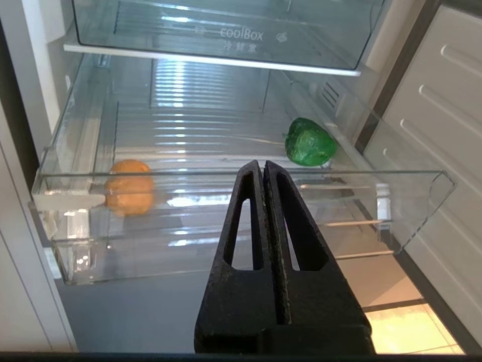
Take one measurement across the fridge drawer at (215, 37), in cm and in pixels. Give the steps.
Actual span: about 44.1 cm
Edge pixels: (74, 37), (369, 37)
Apparent span = 369 - 74 = 295 px
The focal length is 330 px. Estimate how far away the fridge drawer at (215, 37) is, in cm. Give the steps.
Depth = focal length * actual span / apparent span = 330 * 44.1 / 295 = 49.3 cm
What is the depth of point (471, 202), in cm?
38.4
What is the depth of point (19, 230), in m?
0.637
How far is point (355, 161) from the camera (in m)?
0.548
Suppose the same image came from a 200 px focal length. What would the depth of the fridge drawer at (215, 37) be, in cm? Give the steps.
Depth = focal length * actual span / apparent span = 200 * 44.1 / 295 = 29.9 cm
